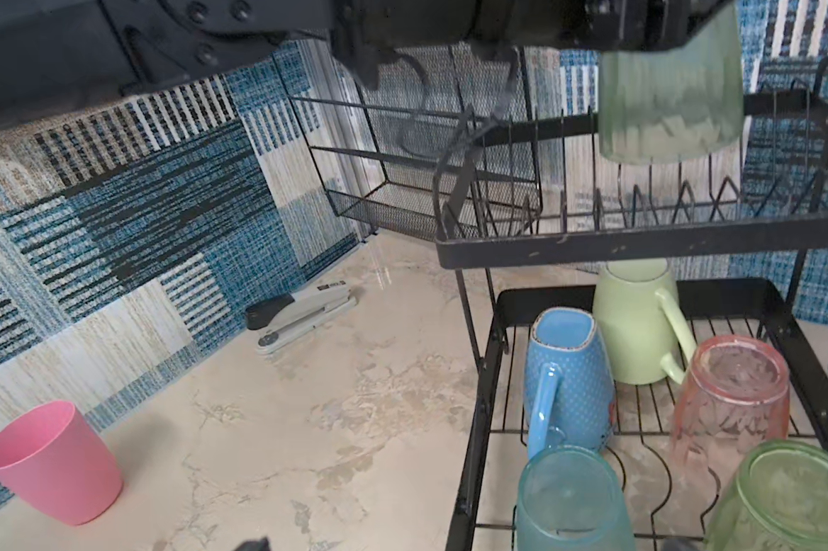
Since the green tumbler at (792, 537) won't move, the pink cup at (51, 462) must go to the right in the image to meet it.
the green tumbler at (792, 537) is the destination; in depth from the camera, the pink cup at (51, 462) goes closer
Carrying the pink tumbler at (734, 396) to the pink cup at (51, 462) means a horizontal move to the left in the frame.
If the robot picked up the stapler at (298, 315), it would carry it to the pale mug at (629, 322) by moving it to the right in the frame.
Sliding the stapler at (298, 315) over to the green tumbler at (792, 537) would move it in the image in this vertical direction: down.
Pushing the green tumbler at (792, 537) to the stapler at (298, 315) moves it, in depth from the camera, farther
